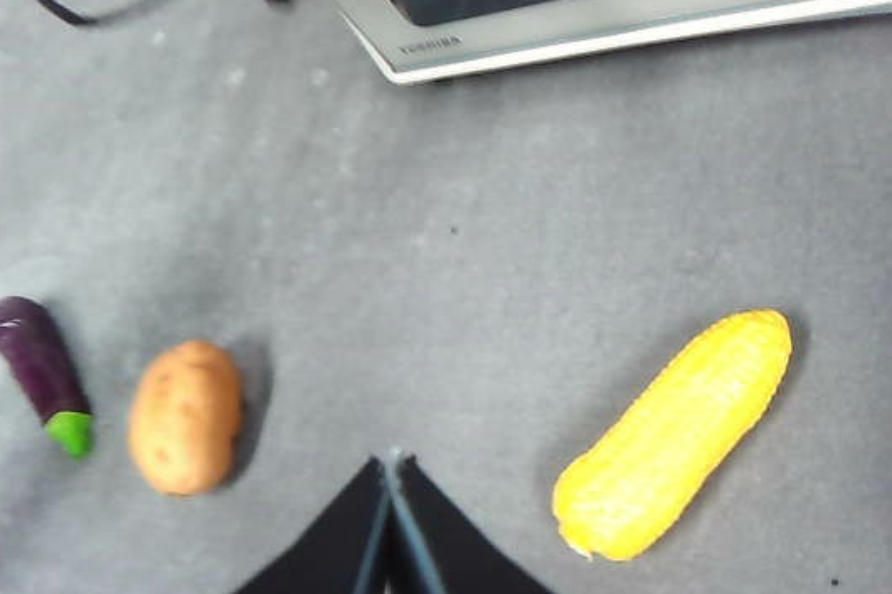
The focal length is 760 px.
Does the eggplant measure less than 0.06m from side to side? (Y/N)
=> Y
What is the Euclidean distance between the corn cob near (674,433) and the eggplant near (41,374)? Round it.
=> 0.43m
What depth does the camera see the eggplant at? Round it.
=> 0.54m
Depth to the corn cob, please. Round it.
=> 0.31m
